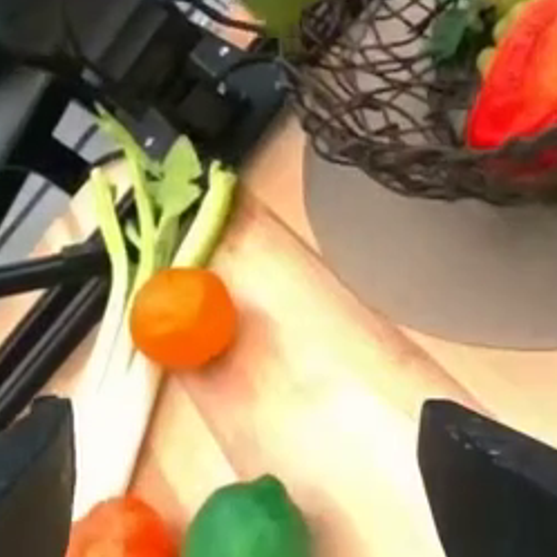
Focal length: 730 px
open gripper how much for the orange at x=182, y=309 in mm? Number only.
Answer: 73
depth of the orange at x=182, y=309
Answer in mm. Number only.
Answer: 491
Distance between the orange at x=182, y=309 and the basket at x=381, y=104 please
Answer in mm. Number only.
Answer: 197
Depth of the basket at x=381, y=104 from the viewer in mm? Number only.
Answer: 498
